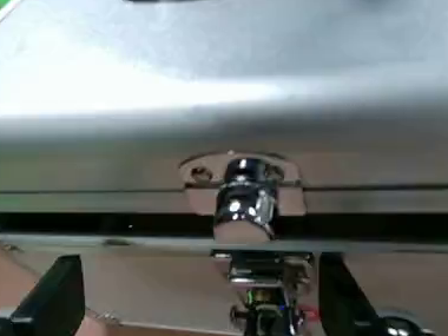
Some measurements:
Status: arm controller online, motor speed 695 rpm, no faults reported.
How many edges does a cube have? A cube has 12 edges.
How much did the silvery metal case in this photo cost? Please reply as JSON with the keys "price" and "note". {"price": null, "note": "The photo doesn't show what the case cost, so I can't tell."}
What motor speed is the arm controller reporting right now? 695 rpm
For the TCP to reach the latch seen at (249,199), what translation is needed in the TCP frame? Right by 1.4 centimetres, then up by 3.6 centimetres, then back by 3.9 centimetres.
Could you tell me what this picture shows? It is a close-up of a silvery metal case with a shiny chrome latch on its front, with black gripper fingers visible at the bottom edge.
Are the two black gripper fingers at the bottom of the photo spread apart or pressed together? Spread apart
